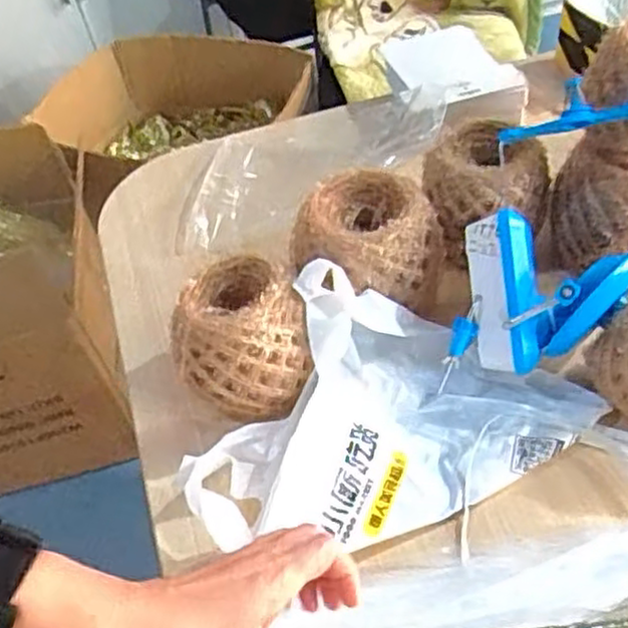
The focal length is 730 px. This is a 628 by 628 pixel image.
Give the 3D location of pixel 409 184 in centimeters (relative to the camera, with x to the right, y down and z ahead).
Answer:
(9.9, -13.2, 75.9)

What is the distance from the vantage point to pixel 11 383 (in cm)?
138.2

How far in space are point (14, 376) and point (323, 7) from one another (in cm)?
112.8

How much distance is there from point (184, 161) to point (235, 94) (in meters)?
0.940

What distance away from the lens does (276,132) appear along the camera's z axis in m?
1.076

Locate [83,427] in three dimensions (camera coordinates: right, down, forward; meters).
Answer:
(-0.458, 0.230, 1.503)

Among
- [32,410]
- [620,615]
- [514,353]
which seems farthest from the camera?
[32,410]

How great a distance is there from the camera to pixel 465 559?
1.964 ft

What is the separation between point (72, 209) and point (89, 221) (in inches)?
1.55

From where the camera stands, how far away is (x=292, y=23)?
2477 mm

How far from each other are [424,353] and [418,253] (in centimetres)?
10.0

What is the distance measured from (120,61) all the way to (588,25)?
136.7 centimetres

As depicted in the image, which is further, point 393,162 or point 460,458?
point 393,162

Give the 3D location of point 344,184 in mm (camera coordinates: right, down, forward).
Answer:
(33, -134, 778)

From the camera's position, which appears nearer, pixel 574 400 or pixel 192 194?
pixel 574 400

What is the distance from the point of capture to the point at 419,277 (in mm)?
735

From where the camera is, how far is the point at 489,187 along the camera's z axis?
29.86 inches

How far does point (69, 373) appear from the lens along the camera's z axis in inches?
55.12

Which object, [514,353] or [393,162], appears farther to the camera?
[393,162]

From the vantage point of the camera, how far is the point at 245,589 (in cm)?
39.8

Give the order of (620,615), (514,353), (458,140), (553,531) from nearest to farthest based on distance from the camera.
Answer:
(620,615) → (553,531) → (514,353) → (458,140)

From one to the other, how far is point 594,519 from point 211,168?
68.4cm

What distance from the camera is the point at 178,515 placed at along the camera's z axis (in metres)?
0.686
